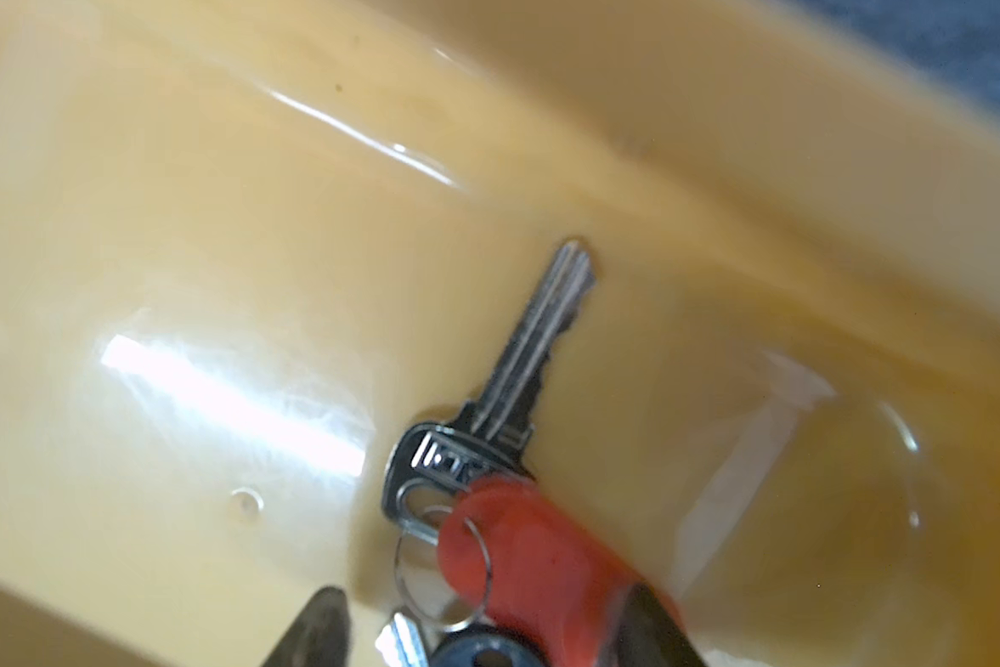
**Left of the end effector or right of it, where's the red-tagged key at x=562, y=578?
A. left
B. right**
B. right

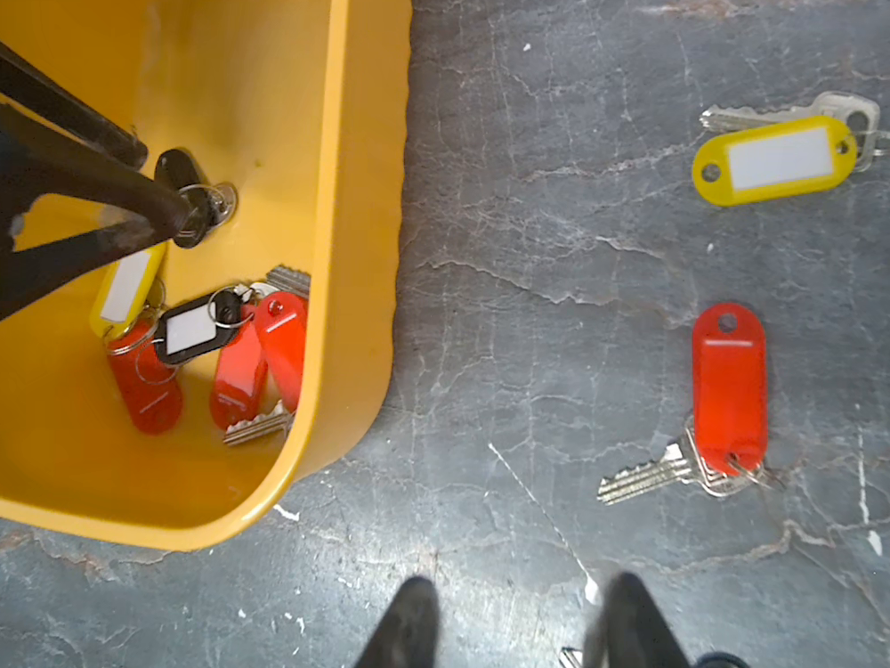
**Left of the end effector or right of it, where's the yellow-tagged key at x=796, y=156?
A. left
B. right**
B. right

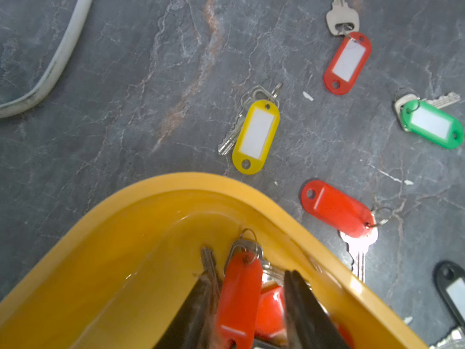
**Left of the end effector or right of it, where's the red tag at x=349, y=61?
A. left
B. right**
B. right

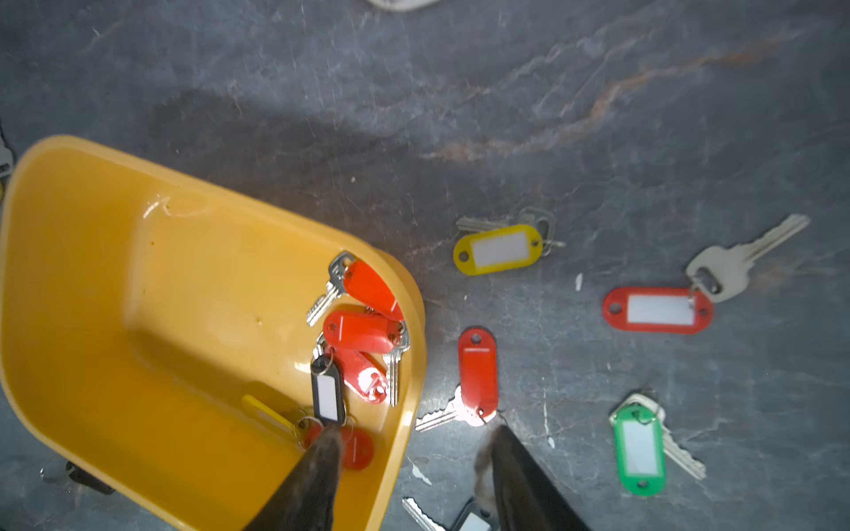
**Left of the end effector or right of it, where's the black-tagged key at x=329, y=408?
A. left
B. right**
A. left

